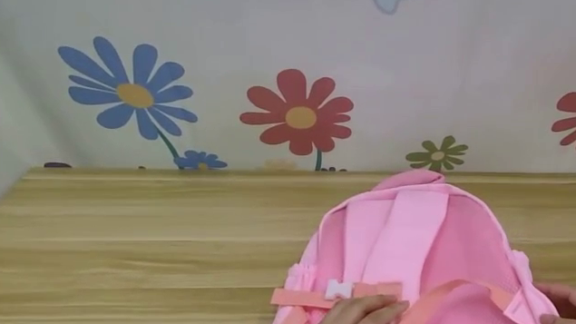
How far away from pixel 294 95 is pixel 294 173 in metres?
0.151

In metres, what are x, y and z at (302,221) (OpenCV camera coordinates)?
(0.019, 0.089, 0.601)

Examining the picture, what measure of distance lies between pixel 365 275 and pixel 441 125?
28.7 centimetres

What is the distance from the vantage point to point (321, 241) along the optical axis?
20.22 inches

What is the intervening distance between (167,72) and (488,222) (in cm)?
43.5

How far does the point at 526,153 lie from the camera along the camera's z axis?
62.9 centimetres

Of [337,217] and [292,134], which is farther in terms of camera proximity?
[292,134]

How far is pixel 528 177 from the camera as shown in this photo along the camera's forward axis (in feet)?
2.154

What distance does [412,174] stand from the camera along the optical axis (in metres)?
0.594

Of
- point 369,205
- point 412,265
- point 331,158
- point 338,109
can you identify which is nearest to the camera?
point 412,265

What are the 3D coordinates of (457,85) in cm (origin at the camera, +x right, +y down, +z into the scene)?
(21.8, -11.1, 56.1)

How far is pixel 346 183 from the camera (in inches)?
26.34

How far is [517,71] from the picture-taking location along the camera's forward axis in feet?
1.748

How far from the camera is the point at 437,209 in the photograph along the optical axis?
20.09 inches

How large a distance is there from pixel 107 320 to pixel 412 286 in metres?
0.320

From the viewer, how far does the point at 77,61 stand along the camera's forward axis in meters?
0.611

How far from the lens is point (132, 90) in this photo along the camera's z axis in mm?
627

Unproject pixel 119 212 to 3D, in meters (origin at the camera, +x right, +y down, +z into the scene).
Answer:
(-0.223, 0.078, 0.651)

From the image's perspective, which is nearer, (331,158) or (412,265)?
(412,265)

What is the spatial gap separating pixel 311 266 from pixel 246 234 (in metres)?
0.136

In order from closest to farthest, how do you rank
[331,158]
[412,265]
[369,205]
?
1. [412,265]
2. [369,205]
3. [331,158]

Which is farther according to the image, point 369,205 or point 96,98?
point 96,98

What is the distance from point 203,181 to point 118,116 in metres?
0.144
